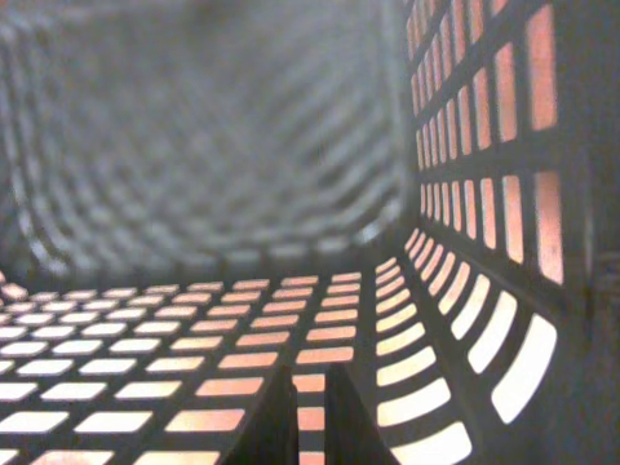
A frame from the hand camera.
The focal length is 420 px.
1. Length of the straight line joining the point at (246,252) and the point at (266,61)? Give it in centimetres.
around 14.6 centimetres
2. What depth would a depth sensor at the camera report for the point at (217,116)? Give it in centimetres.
around 32.3 centimetres
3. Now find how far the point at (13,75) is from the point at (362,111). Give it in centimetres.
around 29.5 centimetres
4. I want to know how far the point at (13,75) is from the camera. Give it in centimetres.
around 35.1 centimetres
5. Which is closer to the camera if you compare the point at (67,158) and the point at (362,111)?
the point at (362,111)
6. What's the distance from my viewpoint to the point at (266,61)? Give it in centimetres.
around 31.1 centimetres
